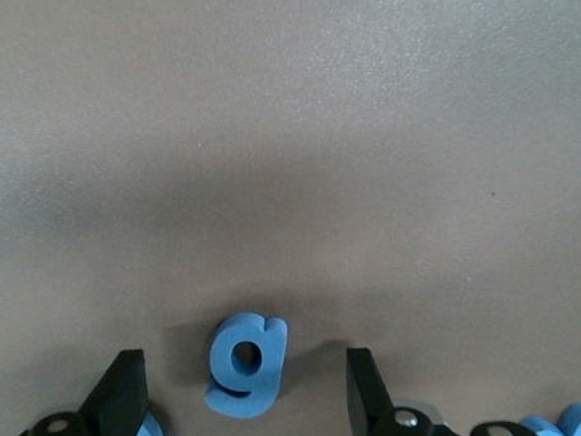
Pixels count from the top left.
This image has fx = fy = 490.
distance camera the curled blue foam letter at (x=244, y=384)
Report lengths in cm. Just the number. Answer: 15.6
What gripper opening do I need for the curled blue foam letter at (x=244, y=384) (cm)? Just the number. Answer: 2.3
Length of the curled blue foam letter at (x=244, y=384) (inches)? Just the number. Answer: 1.3
